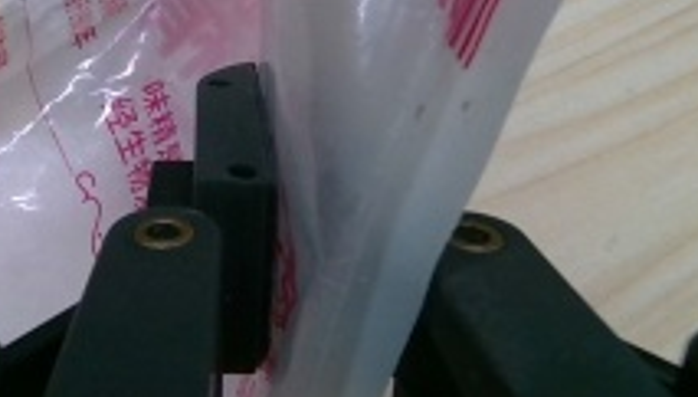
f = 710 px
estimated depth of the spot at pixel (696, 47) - 17.9 cm
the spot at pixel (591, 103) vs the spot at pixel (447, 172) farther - the spot at pixel (591, 103)
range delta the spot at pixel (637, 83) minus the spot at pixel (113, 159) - 2.9 cm
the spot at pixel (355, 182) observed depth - 7.5 cm
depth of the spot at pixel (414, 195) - 7.1 cm
